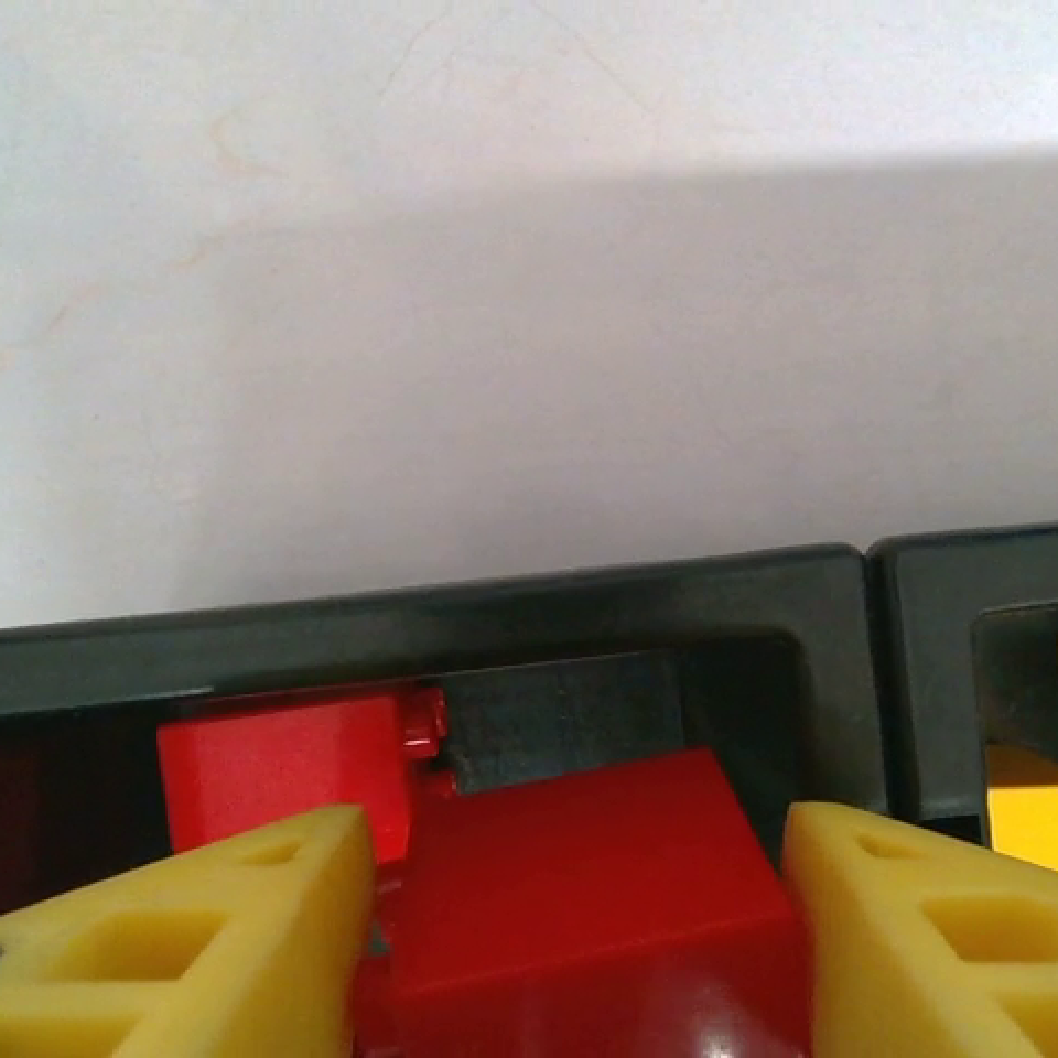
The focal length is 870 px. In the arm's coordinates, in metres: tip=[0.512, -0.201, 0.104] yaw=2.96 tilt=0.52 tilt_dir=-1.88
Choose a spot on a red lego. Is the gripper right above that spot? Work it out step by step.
Red lego: at (585, 893)
Going straight down, the gripper lands at: (577, 850)
Gap right in the picture ≈ 0.000 m
Gap up in the picture ≈ 0.002 m
Picture right, in the arm's axes = (cos(yaw), sin(yaw)) = (cos(2.96), sin(2.96)) = (-0.984, 0.181)
Picture up, in the arm's axes = (-sin(yaw), cos(yaw)) = (-0.181, -0.984)
Move = gap right × picture right + gap up × picture up = 0.000 × (-0.984, 0.181) + 0.002 × (-0.181, -0.984) = (0.000, -0.002) m
Target = tip + move = (0.512, -0.201) + (0.000, -0.002) = (0.512, -0.203) m
Distance to move = √(0.000² + (-0.002)²) = 0.002 m
Lined up (within 0.02 m)? 0.002 < 0.02, so yes
